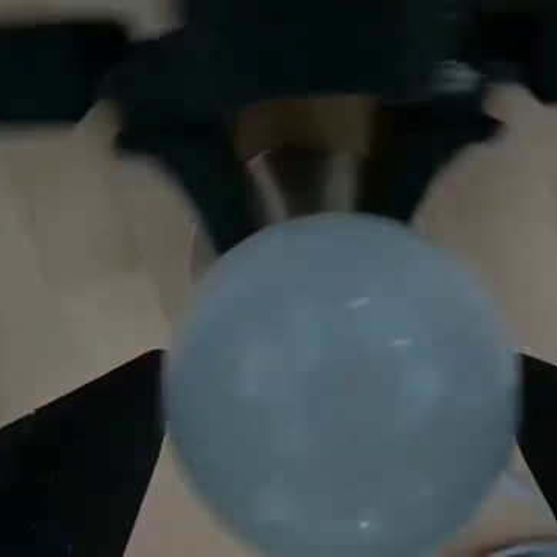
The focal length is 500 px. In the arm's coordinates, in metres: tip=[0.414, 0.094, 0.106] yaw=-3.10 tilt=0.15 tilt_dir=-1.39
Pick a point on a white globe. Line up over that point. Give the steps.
White globe: pixel (342, 386)
Where the gripper would land: (334, 366)
Gap right in the image ≈ 0.000 m
Gap up in the image ≈ 0.005 m (measured in the arm's xy plane; from this camera angle, the point appears below the landing spot)
Image right, in the arm's axes = (cos(yaw), sin(yaw)) = (cos(-3.10), sin(-3.10)) = (-0.999, -0.042)
Image up, in the arm's axes = (-sin(yaw), cos(yaw)) = (0.042, -0.999)
Move = gap right * image right + gap up * image up = 0.000 * (-0.999, -0.042) + 0.005 * (0.042, -0.999) = (0.000, -0.005) m
New position = tip + move = (0.414, 0.094) + (0.000, -0.005) = (0.414, 0.089) m
Length of the move = sqrt(0.000^2 + (-0.005)^2) = 0.005 m
Already lined up (within 0.02 m)? 0.005 < 0.02, so yes
